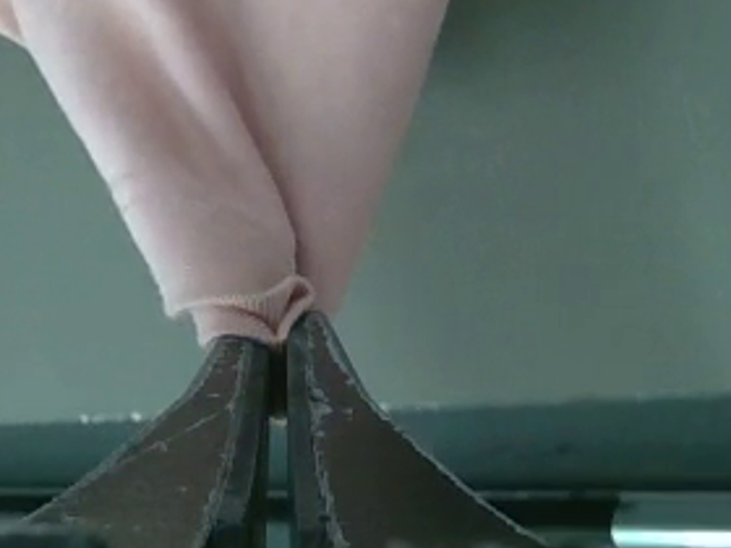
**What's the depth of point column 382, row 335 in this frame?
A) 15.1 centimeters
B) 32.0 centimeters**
B) 32.0 centimeters

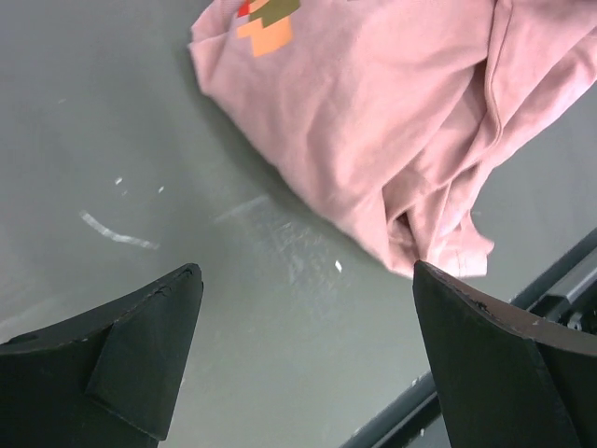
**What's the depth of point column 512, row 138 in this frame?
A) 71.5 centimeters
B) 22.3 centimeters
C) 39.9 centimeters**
B) 22.3 centimeters

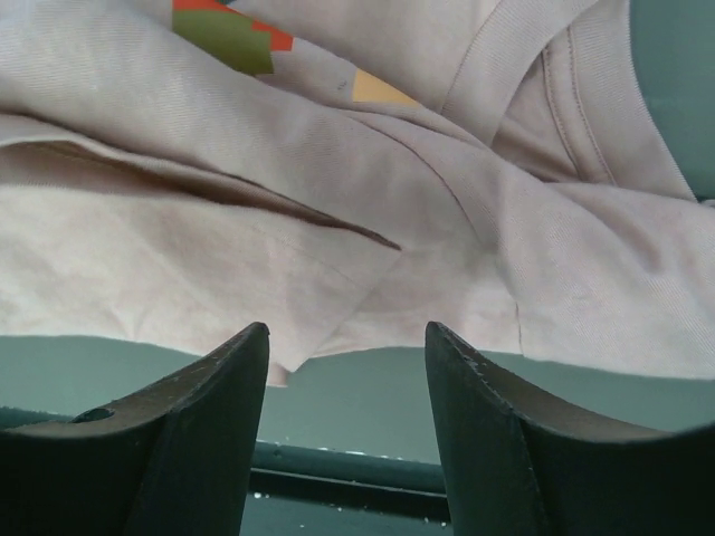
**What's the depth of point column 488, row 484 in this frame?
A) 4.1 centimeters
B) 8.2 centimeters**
B) 8.2 centimeters

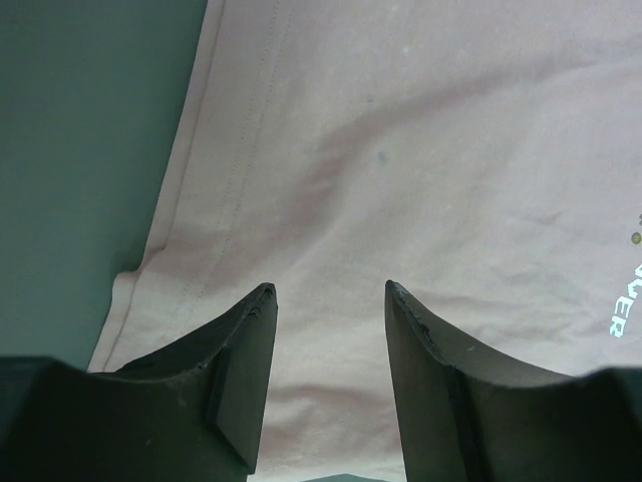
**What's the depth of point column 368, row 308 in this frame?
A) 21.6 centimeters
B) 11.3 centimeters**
A) 21.6 centimeters

